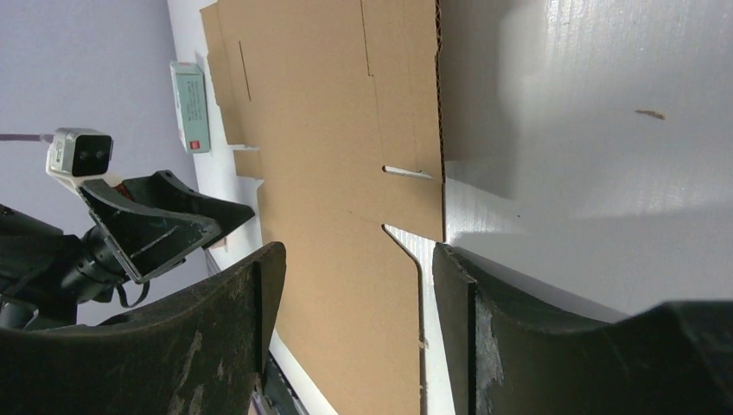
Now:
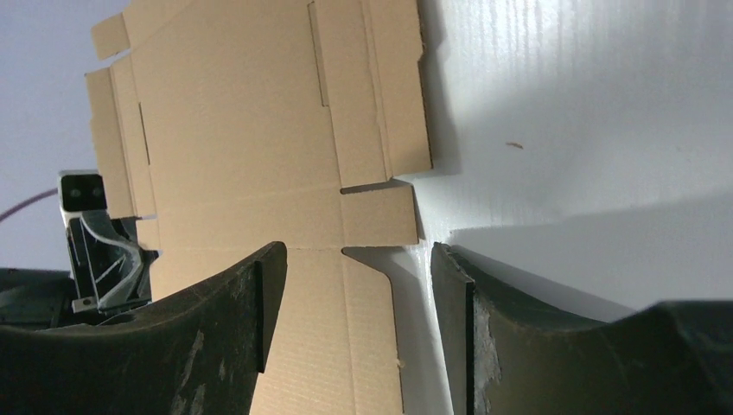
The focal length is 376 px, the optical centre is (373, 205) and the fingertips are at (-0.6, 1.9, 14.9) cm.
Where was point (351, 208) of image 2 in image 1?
[390, 188]
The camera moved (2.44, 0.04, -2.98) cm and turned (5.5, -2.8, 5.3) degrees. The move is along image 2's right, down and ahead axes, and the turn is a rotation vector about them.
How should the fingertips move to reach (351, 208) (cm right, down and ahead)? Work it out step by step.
Same point in image 1: (390, 188)
Lens distortion: small
With the camera's turn undone = (390, 188) rotated by (-5.5, 2.8, -5.3) degrees = (408, 222)
Shift in x = 408 - 351 = 57 px
Pixels from centre = 408 - 373 = 35 px
Depth = (focal length * move right - pixels from centre * move ahead) / shift = (376 * 2.44 - 35 * (-2.98)) / 57 = (917.44 - (-104.3)) / 57 = 1021.74 / 57 = 17.9 cm
Right of the camera = (x - centre x) * depth / focal length = (351 - 373) * 17.9 / 376 = -1.0 cm
Down from the camera = (y - centre y) * depth / focal length = (208 - 205) * 17.9 / 376 = 0.1 cm
Offset = (right, down, depth) - fingertips = (-1.0, 0.1, 17.9) - (-0.6, 1.9, 14.9) = (-0.4, -1.8, 3.0) cm
Between the fingers? no
